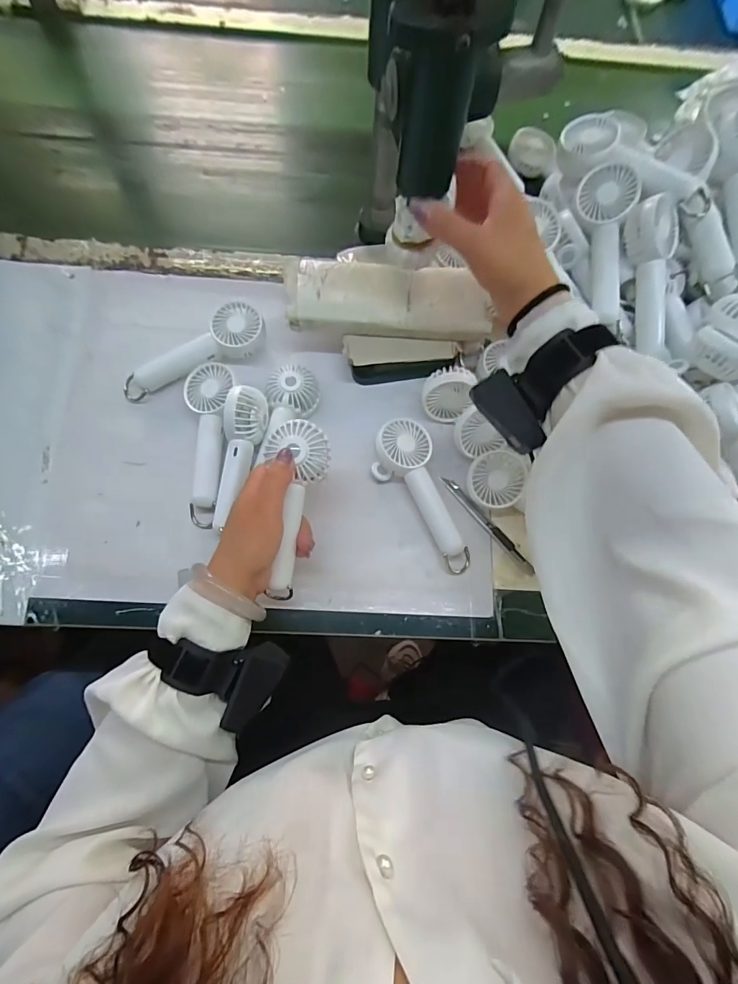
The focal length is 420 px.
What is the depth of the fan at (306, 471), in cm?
36.8
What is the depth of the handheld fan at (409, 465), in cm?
43.3
